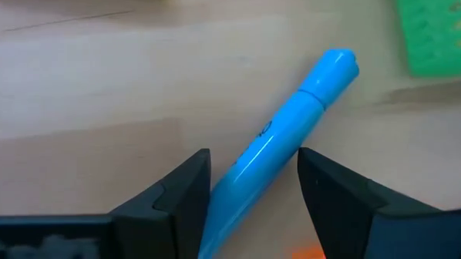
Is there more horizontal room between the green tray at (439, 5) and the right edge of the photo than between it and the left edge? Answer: no
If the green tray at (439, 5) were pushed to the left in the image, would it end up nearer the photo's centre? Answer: yes
